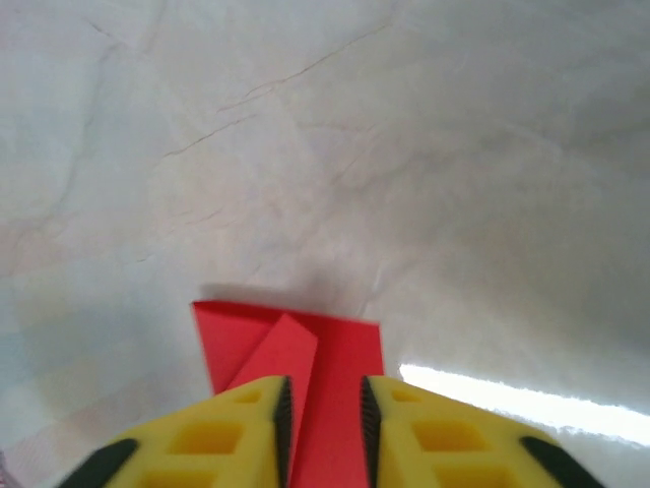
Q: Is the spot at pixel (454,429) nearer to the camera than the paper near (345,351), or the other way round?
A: The spot at pixel (454,429) is the nearer one.
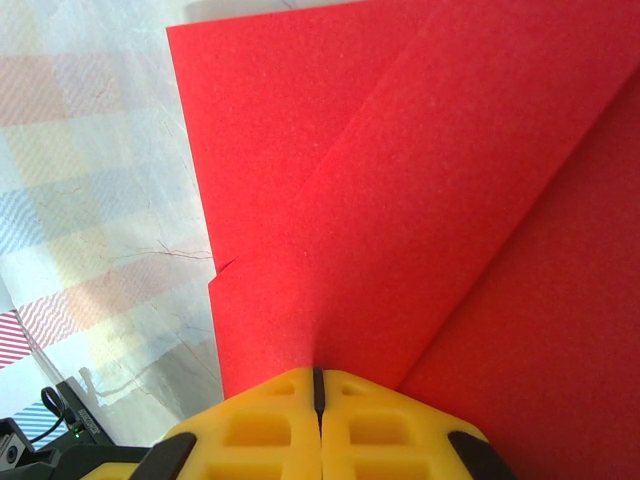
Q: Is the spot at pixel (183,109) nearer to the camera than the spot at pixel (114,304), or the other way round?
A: The spot at pixel (183,109) is the nearer one.
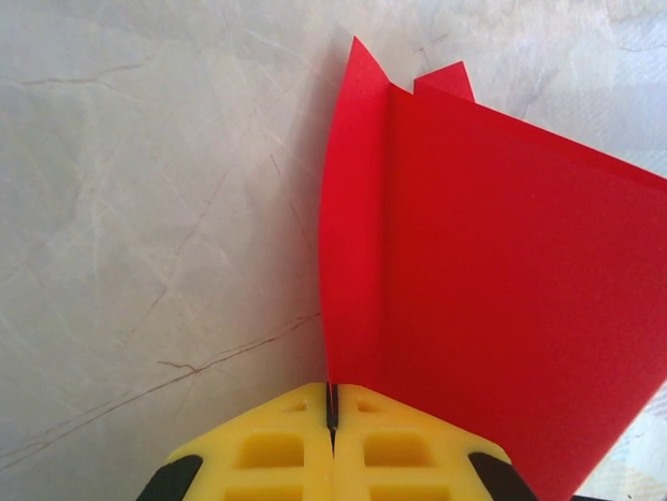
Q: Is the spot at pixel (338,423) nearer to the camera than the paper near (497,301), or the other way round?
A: The spot at pixel (338,423) is the nearer one.
